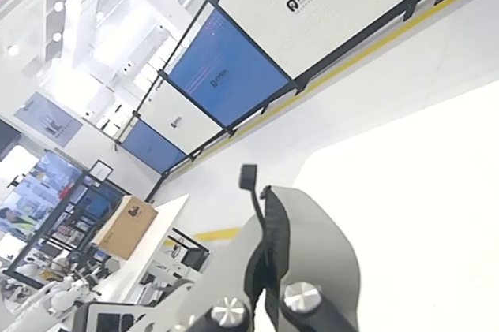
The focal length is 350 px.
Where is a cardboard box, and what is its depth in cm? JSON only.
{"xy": [118, 238], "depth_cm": 174.6}
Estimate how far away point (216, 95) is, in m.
3.640
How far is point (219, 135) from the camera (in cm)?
421.4
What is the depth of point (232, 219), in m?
2.759
